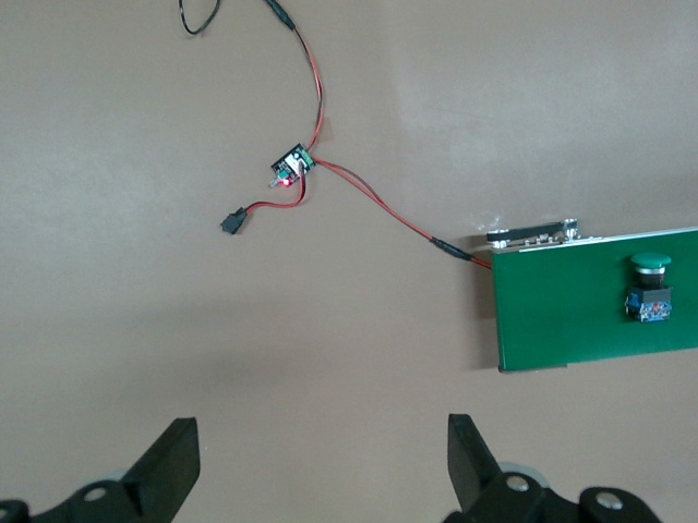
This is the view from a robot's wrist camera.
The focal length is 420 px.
From the viewpoint of this photo, point (519, 481) is one hundred four millimetres away.
The distance between the lens and point (504, 170) is five hundred fifty-nine millimetres.
The distance separating point (519, 481) and point (504, 170) is roughly five hundred sixteen millimetres.
Point (602, 187) sits five hundred sixty-two millimetres from the camera.
Point (455, 185) sits five hundred sixty-two millimetres from the camera.
The range from the camera to point (93, 227) is five hundred sixty-nine millimetres.
From where the picture was taken, point (10, 300) is about five hundred eighty-three millimetres away.
